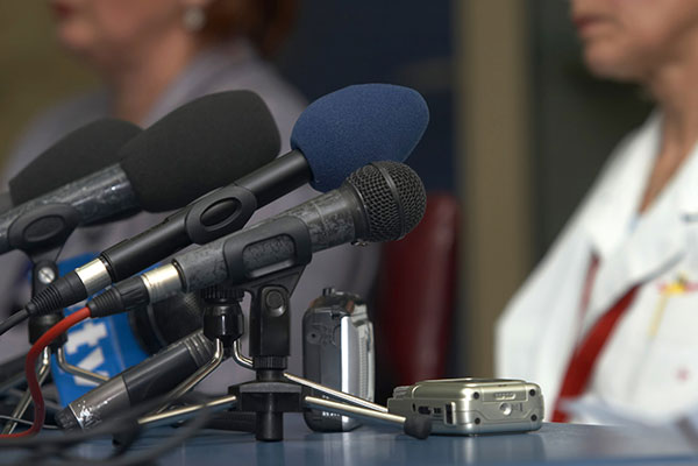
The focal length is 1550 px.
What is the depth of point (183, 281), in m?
0.777
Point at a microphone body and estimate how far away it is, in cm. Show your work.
Location: (285, 239)
Opposite edges: (92, 309), (422, 185)
Apparent span = sqrt((422 - 92)^2 + (309 - 185)^2) = 353 px
True span: about 18.1 cm
Depth = focal length * true span / apparent span = 1550 * 18.1 / 353 = 79.5 cm
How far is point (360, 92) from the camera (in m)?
0.865
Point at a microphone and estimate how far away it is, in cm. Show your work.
Location: (229, 206)
Opposite edges: (30, 311), (421, 98)
Apparent span = sqrt((421 - 30)^2 + (311 - 98)^2) = 445 px
True span: about 23.9 cm
Depth = focal length * true span / apparent span = 1550 * 23.9 / 445 = 83.2 cm
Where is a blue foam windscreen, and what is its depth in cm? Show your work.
Location: (358, 129)
Opposite edges: (296, 149), (426, 103)
Apparent span = sqrt((426 - 296)^2 + (149 - 103)^2) = 138 px
True span: about 7.6 cm
Depth = focal length * true span / apparent span = 1550 * 7.6 / 138 = 85.4 cm
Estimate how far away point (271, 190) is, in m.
0.812
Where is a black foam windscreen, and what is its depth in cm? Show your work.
Location: (200, 149)
Opposite edges: (130, 182), (270, 114)
Apparent span = sqrt((270 - 130)^2 + (182 - 114)^2) = 156 px
True span: about 8.7 cm
Depth = focal length * true span / apparent span = 1550 * 8.7 / 156 = 86.4 cm
